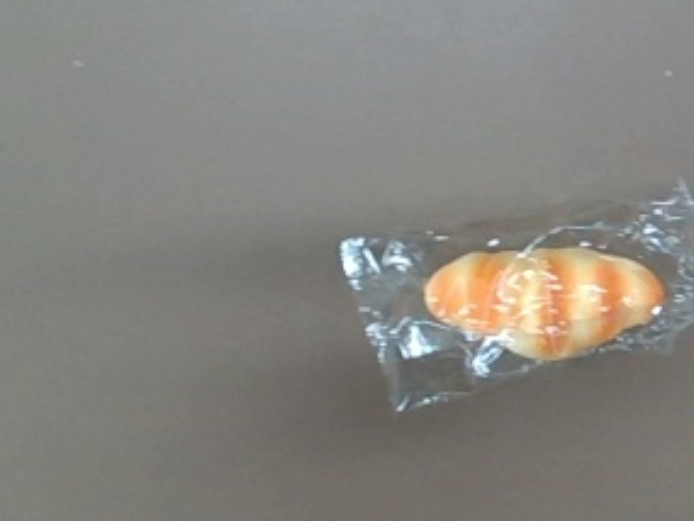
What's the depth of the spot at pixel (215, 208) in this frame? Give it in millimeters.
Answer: It's about 562 millimeters away.
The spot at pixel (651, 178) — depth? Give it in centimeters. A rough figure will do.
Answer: Its depth is about 53 centimeters.
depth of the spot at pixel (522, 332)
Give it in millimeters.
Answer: Around 520 millimeters.
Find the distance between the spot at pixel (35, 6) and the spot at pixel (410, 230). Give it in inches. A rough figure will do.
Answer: Approximately 10 inches.
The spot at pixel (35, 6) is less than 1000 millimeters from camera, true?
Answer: Yes
